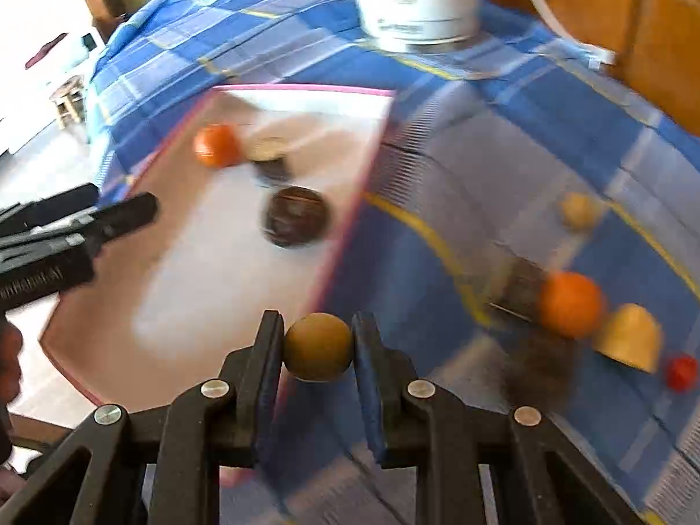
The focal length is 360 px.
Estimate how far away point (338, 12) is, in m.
0.466
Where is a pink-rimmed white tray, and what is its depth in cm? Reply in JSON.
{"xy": [180, 293], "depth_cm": 23.6}
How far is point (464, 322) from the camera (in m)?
0.191
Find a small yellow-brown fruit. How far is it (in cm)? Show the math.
Pixel: (319, 340)
Edge pixels: (318, 312), (318, 381)
Span in pixels = 381 - 312 = 69 px
Physical span ≈ 2.2 cm
Distance = focal length × physical span / span in pixels = 360 × 2.2 / 69 = 11.5 cm
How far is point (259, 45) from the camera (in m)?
0.442
